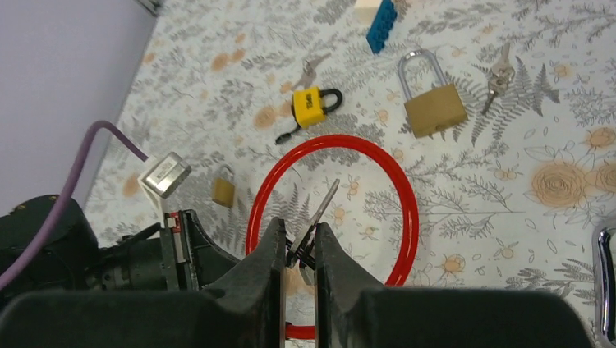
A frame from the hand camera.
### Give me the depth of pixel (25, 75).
65.7 centimetres.

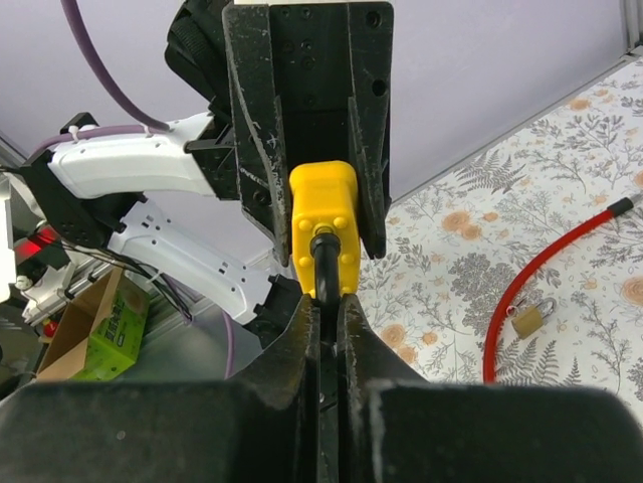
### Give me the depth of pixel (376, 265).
72.7 centimetres.

